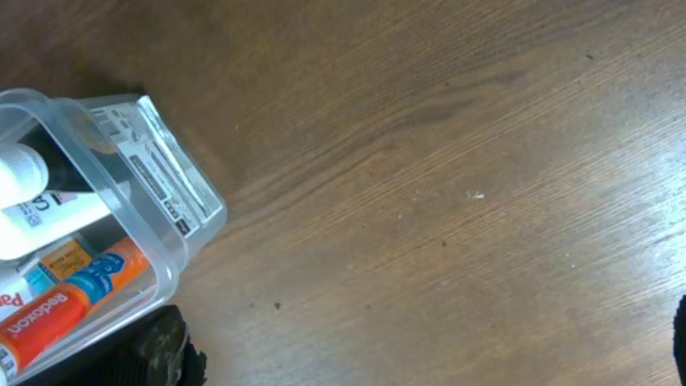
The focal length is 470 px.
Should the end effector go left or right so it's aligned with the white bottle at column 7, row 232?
Left
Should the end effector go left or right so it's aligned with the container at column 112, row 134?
Left
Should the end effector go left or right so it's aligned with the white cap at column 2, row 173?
Left
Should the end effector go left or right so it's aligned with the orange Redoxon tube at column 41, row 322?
Left
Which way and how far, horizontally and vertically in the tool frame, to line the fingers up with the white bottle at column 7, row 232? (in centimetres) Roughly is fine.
22 centimetres to the left, 7 centimetres down
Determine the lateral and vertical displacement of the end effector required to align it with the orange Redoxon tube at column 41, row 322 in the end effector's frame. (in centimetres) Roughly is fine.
21 centimetres to the left, 12 centimetres down
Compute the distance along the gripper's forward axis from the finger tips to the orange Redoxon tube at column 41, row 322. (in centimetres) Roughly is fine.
13 centimetres
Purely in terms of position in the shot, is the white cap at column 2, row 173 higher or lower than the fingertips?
Higher
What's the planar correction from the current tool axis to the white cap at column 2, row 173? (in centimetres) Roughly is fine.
20 centimetres to the left, 3 centimetres down
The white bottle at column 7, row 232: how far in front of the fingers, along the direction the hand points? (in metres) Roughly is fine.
0.14 metres
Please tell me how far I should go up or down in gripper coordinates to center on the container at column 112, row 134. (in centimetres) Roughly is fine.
3 centimetres down
